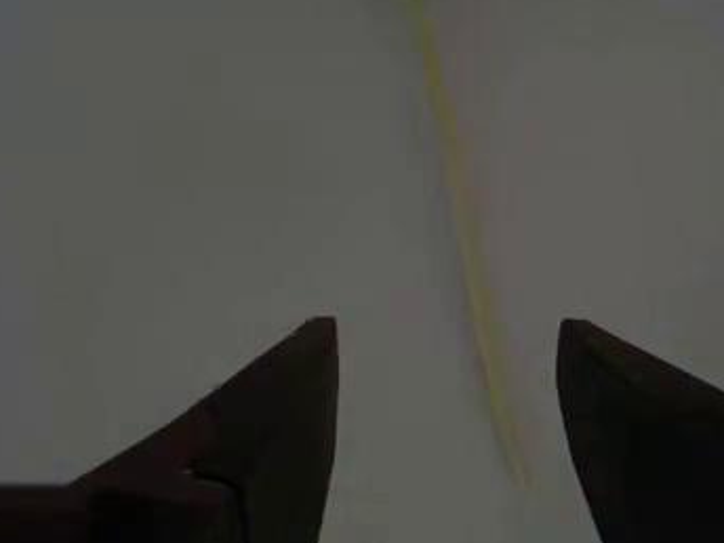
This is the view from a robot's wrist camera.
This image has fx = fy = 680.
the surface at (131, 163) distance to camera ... 22.3 cm
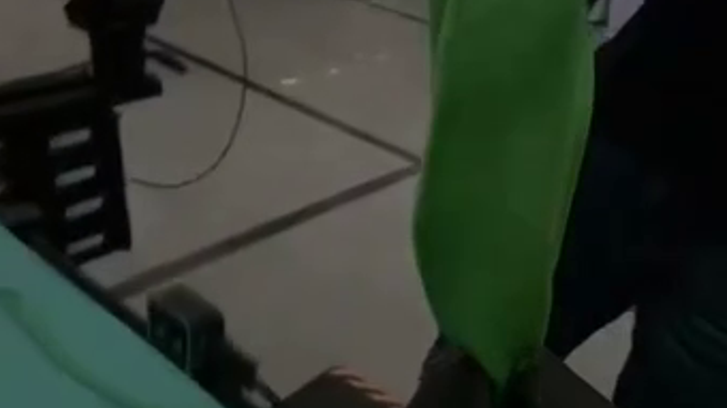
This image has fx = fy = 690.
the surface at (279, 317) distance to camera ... 189.2 cm
